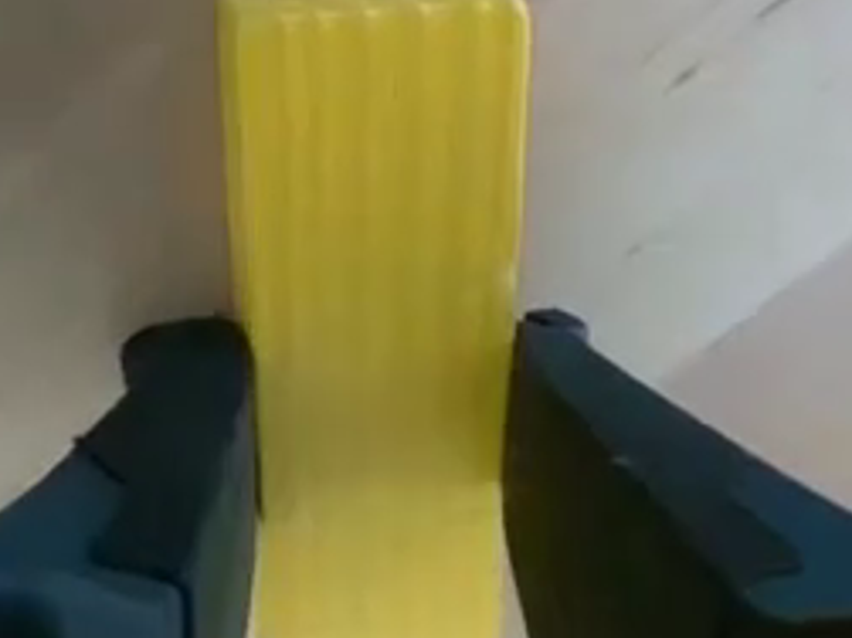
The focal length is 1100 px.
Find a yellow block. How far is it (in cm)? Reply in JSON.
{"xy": [378, 66], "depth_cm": 8.6}
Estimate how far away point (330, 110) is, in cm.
8.6
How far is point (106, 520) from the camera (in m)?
0.065
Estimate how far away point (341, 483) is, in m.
0.099
